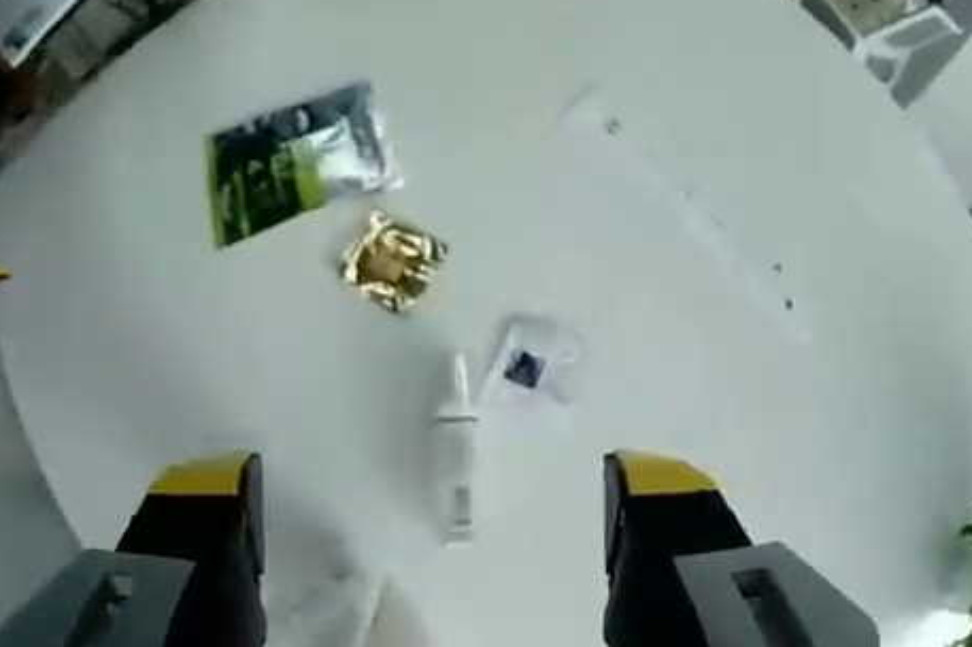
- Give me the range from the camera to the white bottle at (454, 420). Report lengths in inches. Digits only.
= 11.1
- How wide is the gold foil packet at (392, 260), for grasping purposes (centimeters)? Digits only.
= 6.1
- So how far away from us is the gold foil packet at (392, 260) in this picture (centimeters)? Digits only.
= 32.1
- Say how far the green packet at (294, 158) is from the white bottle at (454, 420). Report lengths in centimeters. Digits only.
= 24.0
